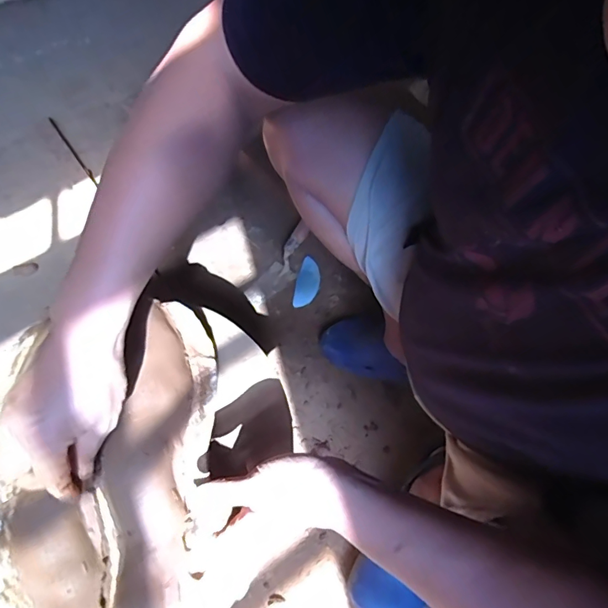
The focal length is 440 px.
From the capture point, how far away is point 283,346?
881 mm

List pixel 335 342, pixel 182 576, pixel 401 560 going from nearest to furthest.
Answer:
pixel 401 560 → pixel 182 576 → pixel 335 342

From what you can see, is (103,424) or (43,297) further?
(43,297)

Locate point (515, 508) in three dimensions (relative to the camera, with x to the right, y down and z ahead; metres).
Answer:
(0.181, 0.175, 0.376)

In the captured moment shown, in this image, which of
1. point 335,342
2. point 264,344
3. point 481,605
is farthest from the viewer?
point 264,344

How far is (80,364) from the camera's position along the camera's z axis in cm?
33.2

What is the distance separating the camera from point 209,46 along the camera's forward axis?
327 millimetres

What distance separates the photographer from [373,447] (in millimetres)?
761

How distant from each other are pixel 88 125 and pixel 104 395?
1244mm

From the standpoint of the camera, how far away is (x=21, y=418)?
31.8 cm

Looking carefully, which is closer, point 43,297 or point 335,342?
point 335,342

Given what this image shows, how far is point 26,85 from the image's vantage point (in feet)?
4.764

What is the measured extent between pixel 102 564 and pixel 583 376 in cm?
42.2

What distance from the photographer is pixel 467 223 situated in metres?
0.288

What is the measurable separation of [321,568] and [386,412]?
272mm

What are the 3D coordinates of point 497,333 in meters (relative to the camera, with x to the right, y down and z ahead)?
(0.128, 0.020, 0.290)

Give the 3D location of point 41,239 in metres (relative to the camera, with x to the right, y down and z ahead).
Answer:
(-0.625, -0.153, 1.044)

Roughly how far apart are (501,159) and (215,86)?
0.712 ft

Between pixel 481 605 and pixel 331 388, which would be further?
pixel 331 388

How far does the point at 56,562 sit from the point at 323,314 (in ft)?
2.033

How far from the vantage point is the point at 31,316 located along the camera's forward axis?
93.3cm

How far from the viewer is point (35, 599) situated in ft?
1.251

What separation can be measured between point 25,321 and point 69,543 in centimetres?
68.6
